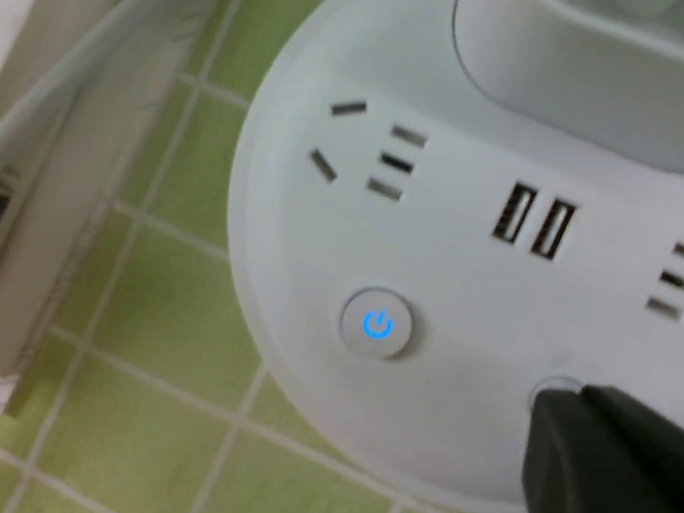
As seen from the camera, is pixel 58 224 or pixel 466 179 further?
pixel 58 224

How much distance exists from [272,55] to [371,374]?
8.8 centimetres

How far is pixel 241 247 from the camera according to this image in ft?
0.508

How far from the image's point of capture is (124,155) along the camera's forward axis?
0.181 meters

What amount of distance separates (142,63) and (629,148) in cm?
11.9

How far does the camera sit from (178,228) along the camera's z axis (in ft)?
0.600

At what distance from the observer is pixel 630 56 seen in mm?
95

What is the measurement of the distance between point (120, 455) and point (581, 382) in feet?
0.397

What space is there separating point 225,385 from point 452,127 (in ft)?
0.298

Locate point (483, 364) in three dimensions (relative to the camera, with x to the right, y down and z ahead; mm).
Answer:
(30, 23, 147)

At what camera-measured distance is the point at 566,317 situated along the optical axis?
0.146 metres

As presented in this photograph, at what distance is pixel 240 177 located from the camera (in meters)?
0.154

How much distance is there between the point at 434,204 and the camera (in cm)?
14.7

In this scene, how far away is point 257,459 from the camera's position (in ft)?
0.601

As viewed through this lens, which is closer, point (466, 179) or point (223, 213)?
point (466, 179)

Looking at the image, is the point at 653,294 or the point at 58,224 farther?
the point at 58,224

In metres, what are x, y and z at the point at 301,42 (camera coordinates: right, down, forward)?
(-0.009, -0.047, 0.152)

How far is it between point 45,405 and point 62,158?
2.67 inches

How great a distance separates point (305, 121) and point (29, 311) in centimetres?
9.2

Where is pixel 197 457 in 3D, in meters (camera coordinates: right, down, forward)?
(-0.039, 0.054, 0.184)

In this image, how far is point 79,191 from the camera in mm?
180
